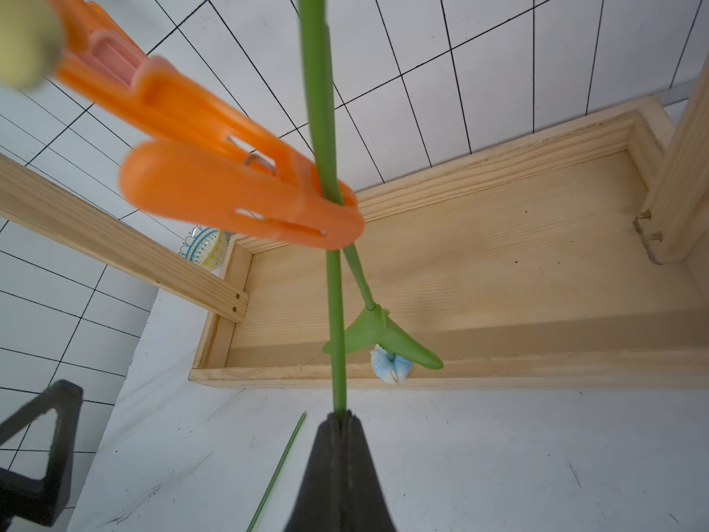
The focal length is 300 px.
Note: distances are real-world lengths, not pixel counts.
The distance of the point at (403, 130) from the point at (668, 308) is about 328 millimeters.
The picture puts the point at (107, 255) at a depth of 323 millimeters.
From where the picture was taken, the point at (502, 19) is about 317 millimeters away.
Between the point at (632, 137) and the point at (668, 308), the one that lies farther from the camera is the point at (632, 137).
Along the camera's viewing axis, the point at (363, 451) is 77 millimeters out.
